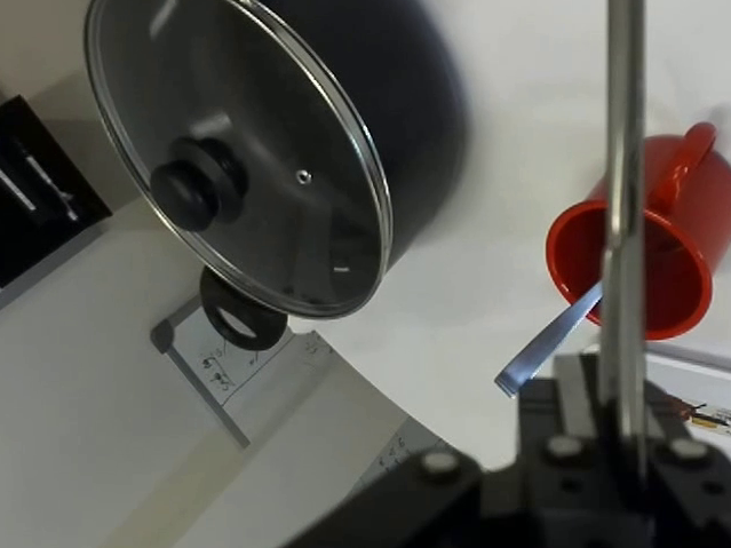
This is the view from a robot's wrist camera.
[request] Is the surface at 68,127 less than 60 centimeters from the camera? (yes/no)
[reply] no
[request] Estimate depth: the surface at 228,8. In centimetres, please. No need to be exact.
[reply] 44 centimeters
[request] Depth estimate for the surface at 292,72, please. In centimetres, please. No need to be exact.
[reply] 43 centimeters
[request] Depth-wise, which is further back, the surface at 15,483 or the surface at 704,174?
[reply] the surface at 15,483
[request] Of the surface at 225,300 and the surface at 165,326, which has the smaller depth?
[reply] the surface at 225,300
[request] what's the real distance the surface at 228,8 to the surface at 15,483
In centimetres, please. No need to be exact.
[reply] 100 centimeters
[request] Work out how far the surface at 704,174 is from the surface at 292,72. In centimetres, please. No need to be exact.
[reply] 22 centimeters
